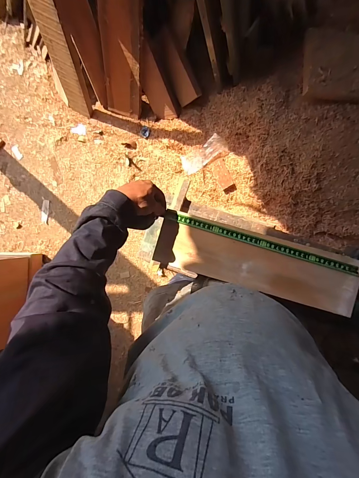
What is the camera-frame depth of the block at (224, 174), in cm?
116.8
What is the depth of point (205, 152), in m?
1.179
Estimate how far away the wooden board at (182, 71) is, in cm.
117.6
